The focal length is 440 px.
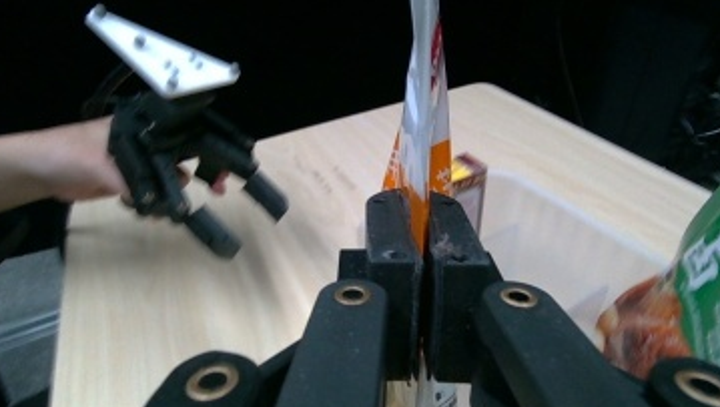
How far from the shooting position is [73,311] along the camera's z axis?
36.7 cm

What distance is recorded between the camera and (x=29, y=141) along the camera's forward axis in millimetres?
338

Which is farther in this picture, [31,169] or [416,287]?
[31,169]

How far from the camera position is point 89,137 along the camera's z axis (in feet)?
1.08

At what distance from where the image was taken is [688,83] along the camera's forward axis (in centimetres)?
114.4

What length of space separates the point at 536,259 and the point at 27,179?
0.40 m

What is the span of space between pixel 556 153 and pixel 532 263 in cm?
23.2

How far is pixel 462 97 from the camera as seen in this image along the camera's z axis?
65.8cm

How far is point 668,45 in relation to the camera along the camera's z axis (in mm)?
1143

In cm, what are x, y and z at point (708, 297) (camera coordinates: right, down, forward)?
(14.4, 3.9, 17.7)

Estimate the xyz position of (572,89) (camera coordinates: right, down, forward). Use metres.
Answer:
(0.710, -0.382, 1.428)

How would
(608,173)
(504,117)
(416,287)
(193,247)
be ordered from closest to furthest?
(416,287)
(193,247)
(608,173)
(504,117)

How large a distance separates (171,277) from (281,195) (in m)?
0.13

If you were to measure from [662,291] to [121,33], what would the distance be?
1.115ft

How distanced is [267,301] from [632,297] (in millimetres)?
262

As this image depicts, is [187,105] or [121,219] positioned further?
[121,219]

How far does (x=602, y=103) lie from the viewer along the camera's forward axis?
1367 mm

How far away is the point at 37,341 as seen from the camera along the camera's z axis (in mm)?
1142

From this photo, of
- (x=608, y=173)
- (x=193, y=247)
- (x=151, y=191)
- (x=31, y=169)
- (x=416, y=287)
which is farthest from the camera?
(x=608, y=173)

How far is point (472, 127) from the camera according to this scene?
57.9cm

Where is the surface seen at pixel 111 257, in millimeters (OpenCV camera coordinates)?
(-235, 51, 416)

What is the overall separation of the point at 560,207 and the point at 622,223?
0.537ft

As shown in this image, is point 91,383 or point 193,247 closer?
point 91,383
